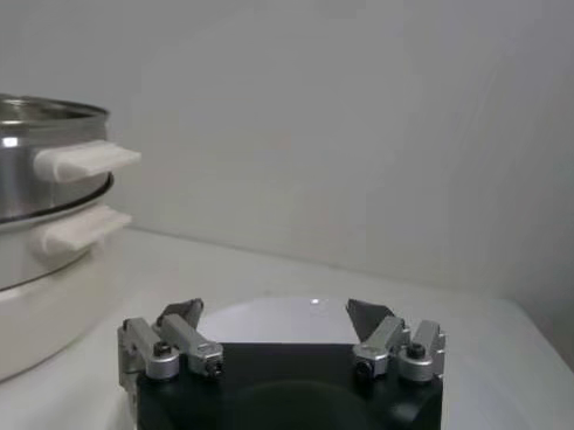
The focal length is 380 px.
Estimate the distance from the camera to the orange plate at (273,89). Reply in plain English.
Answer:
I can't spot any orange plate.
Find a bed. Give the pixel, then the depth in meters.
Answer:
This photo doesn't show any bed.
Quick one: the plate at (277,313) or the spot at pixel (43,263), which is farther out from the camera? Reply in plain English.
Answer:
Looks like the plate at (277,313).
